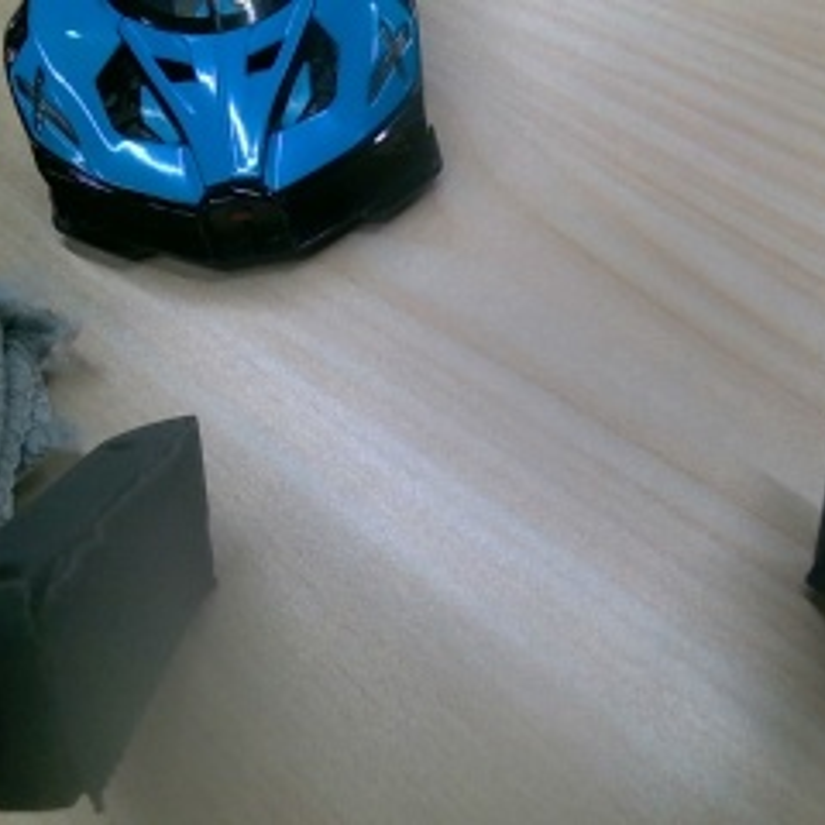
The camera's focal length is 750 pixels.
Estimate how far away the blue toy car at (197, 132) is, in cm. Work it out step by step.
Actual size ≈ 6.3 cm
Edge pixels: (29, 132), (431, 132)
Size in the image = 431 − 29 = 402 px
Depth = focal length × actual size ÷ size in the image = 750 × 6.3 ÷ 402 = 11.8 cm
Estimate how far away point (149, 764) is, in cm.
9.1
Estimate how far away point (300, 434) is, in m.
0.112
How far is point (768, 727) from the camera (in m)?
0.092
